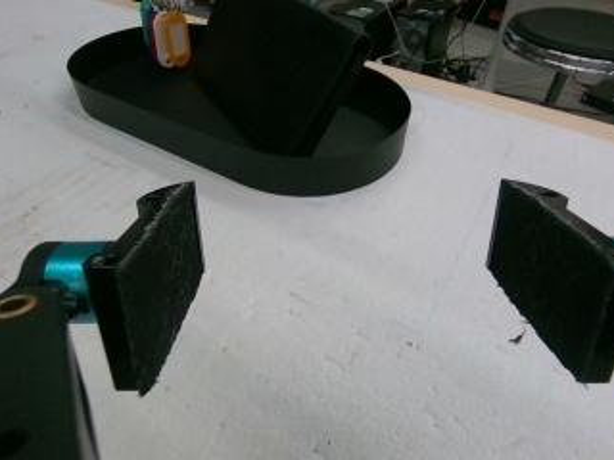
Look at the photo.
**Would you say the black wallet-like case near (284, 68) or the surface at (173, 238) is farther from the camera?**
The black wallet-like case near (284, 68), it's more distant.

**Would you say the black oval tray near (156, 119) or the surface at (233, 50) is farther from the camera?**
The surface at (233, 50), it's more distant.

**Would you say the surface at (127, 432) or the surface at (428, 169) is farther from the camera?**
The surface at (428, 169), it's more distant.

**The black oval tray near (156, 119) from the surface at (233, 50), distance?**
Estimated: 9.6 cm.

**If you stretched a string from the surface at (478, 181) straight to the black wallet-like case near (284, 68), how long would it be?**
That's roughly 15.3 cm.

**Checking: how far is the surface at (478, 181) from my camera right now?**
28.0 cm or so.

